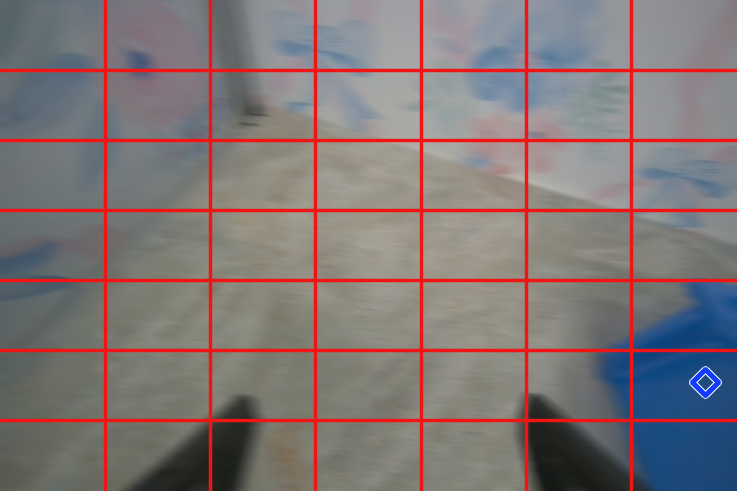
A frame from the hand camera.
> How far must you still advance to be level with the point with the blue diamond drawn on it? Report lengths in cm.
6.8 cm
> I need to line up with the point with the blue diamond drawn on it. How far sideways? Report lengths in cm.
Right 22.1 cm
